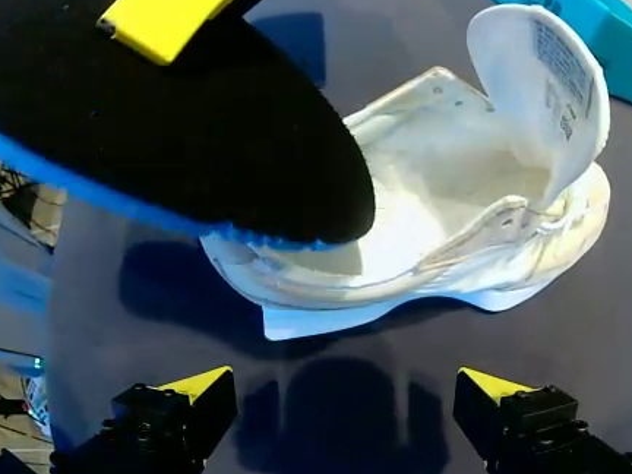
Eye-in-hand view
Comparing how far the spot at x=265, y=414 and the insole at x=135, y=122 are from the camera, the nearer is the insole at x=135, y=122.
